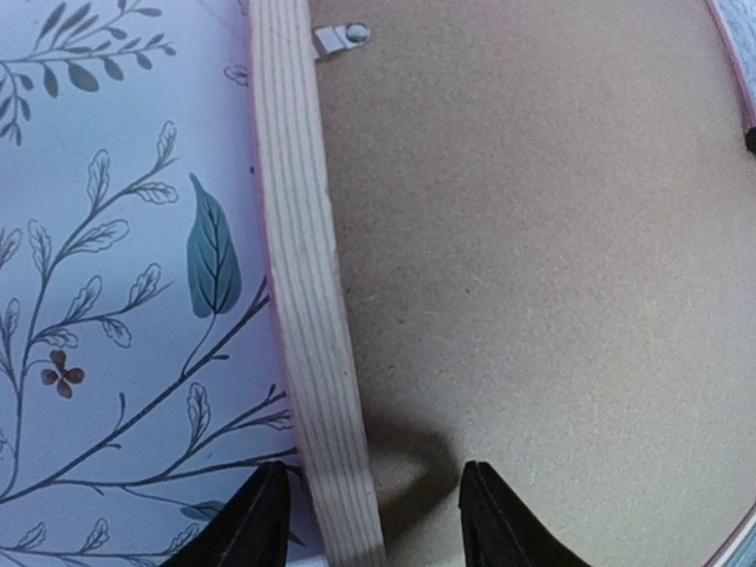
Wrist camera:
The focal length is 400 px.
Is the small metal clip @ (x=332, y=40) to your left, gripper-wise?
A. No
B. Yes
B
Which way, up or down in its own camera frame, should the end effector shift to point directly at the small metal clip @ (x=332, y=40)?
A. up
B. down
A
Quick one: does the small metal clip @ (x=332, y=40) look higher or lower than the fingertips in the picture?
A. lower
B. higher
B
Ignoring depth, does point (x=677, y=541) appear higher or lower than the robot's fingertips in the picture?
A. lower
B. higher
A
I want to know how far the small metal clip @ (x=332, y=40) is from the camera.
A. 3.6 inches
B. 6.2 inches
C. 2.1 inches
A
